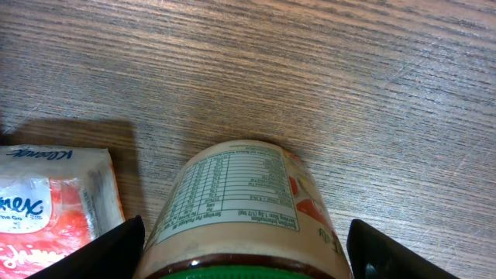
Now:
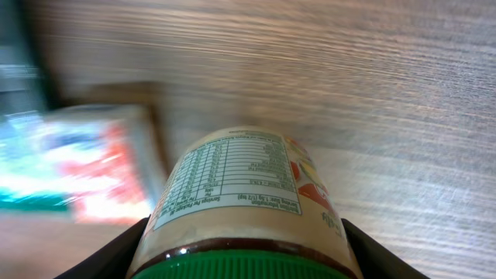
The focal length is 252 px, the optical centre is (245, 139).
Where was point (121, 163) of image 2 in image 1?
[75, 233]
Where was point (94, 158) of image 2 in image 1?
[34, 227]
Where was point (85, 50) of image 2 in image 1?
[31, 73]
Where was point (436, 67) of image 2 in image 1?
[471, 131]
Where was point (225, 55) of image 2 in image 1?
[230, 98]
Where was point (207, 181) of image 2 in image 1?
moved
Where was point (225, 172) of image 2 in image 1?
moved
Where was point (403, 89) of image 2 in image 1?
[431, 152]
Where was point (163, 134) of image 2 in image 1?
[136, 185]
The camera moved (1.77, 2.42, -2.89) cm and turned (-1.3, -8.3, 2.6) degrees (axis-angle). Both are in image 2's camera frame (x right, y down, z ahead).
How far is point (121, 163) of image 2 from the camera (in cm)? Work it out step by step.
Match in image 1: (75, 233)
Lens distortion: small
Corrected for the turn = (75, 233) rotated by (1.3, 8.3, -2.6) degrees = (129, 226)
Disparity in y = 226 - 163 = 63 px
Pixels from centre = 226 - 139 = 87 px
Depth = (focal length * move down - pixels from centre * move ahead) / disparity = (252 * 2.42 - 87 * (-2.89)) / 63 = (609.84 - (-251.43)) / 63 = 861.27 / 63 = 13.7 cm
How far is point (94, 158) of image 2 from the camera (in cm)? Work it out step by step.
Match in image 1: (34, 227)
Lens distortion: small
Corrected for the turn = (34, 227) rotated by (1.3, 8.3, -2.6) degrees = (94, 220)
Disparity in y = 220 - 158 = 62 px
Pixels from centre = 220 - 139 = 81 px
Depth = (focal length * move down - pixels from centre * move ahead) / disparity = (252 * 2.42 - 81 * (-2.89)) / 62 = (609.84 - (-234.09)) / 62 = 843.93 / 62 = 13.6 cm
